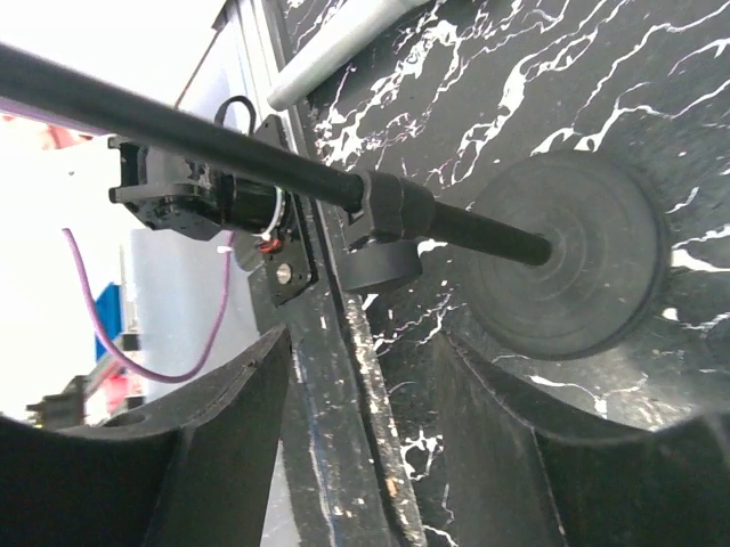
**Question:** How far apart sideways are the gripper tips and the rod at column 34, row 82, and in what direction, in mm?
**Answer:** 67 millimetres to the left

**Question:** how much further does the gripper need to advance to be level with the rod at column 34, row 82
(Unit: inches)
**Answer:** 0.3 inches

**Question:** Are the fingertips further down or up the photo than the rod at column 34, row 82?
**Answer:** down

